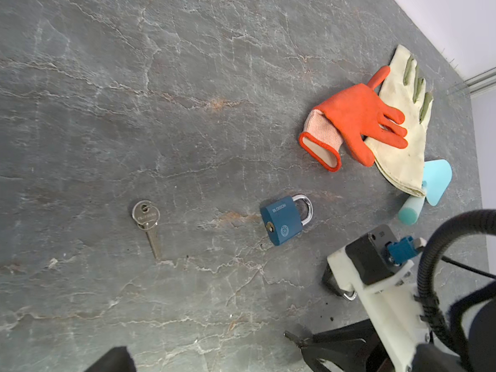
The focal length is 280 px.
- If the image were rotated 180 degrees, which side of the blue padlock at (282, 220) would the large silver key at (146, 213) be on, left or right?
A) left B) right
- B
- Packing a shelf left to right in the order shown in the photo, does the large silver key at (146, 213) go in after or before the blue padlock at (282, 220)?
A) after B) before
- B
